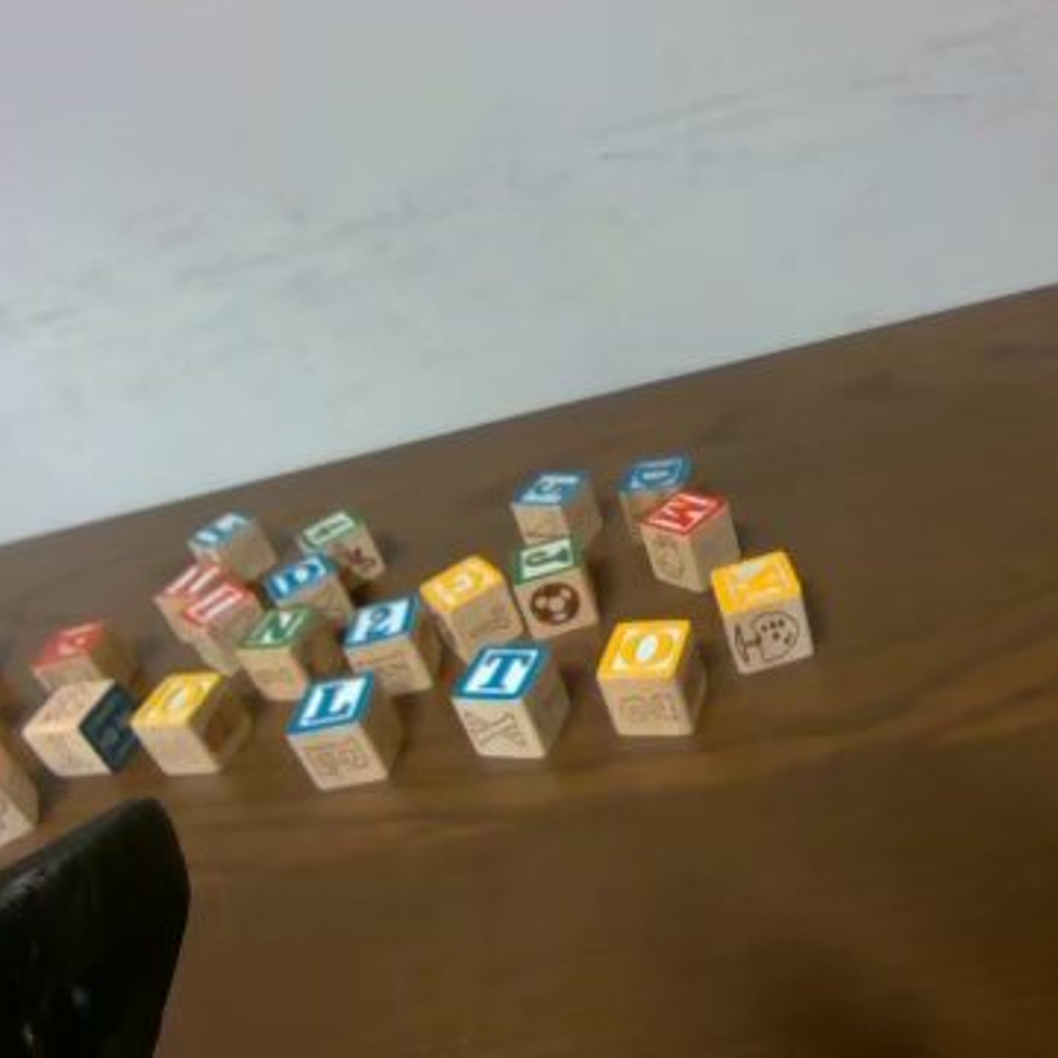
(1) When swapping the yellow block at column 645, row 650 and the blue-lettered cube at column 345, row 730, which object travels toward the left of the frame: the yellow block at column 645, row 650 or the blue-lettered cube at column 345, row 730?
Solution: the yellow block
(2) If a cloth is pulled across the picture starting from the left edge, which gets covered first: the yellow block at column 645, row 650 or the blue-lettered cube at column 345, row 730?
Solution: the blue-lettered cube
